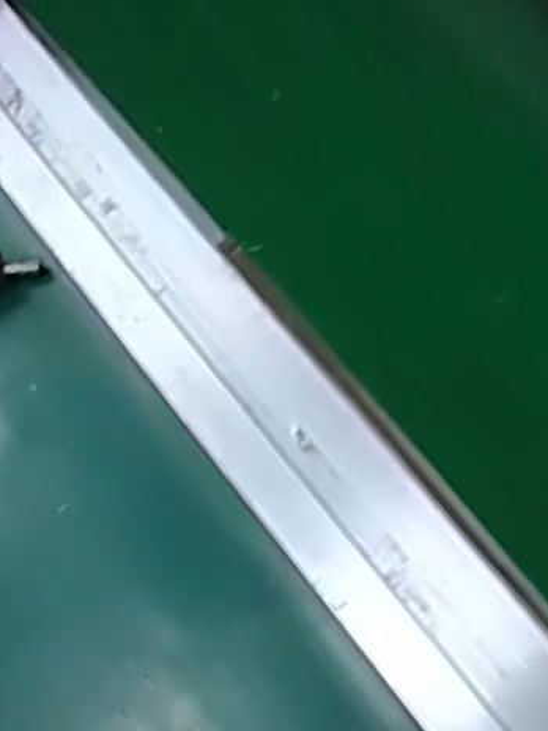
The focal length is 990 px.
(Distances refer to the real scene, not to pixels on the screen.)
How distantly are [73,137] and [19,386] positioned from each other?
0.09m

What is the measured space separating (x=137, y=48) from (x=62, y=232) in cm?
19.5

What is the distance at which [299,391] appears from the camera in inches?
11.24

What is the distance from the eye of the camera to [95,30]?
0.48m

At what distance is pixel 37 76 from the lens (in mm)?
354

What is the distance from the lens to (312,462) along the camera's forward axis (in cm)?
28.2

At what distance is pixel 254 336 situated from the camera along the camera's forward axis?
29.5 centimetres

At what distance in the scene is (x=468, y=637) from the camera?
10.22 inches

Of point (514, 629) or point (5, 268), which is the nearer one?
point (514, 629)

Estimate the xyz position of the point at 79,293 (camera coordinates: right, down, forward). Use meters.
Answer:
(-0.058, -0.021, 0.305)

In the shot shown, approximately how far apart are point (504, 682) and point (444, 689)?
0.053ft

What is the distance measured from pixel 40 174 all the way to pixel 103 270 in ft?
0.15

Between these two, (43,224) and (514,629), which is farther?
(43,224)

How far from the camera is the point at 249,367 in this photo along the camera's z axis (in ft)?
0.96

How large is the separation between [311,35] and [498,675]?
34.6 cm

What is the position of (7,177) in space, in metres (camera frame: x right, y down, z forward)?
(-0.084, -0.060, 0.328)

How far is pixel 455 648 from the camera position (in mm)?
258

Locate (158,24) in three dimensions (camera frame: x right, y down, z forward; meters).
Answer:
(-0.053, -0.160, 0.479)

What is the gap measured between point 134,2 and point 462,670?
1.140ft

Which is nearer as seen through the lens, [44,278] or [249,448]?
[249,448]

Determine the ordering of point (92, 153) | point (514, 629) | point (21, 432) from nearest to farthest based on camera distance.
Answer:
1. point (514, 629)
2. point (21, 432)
3. point (92, 153)

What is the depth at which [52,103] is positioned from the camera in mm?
349

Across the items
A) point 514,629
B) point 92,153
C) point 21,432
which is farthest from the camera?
point 92,153
